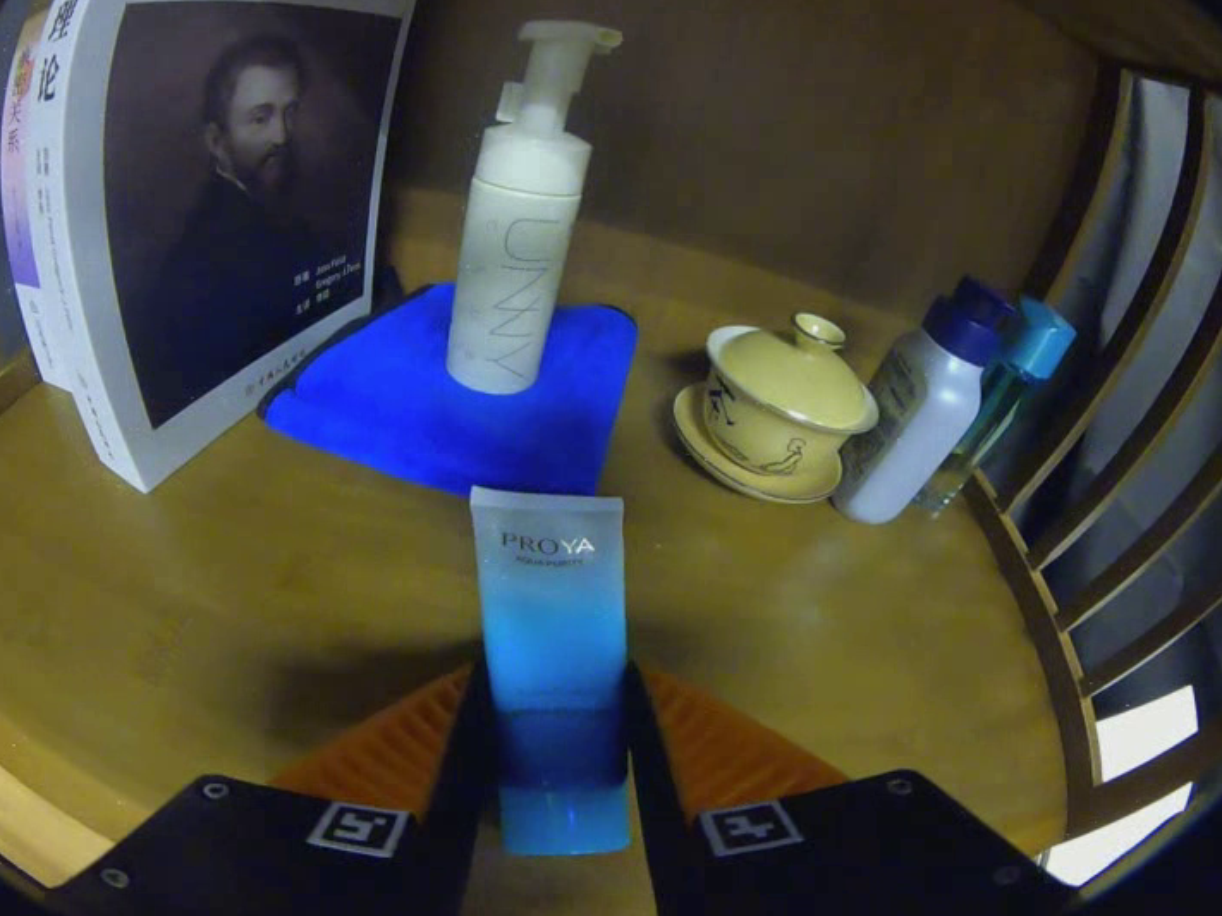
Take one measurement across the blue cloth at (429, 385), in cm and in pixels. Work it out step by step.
Physical size ≈ 13.3 cm
Opposite edges: (302, 368), (615, 411)
Size in the image = √((615 - 302)² + (411 - 368)²) = 316 px
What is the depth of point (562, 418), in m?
0.225
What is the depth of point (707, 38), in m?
0.198
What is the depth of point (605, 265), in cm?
29.6
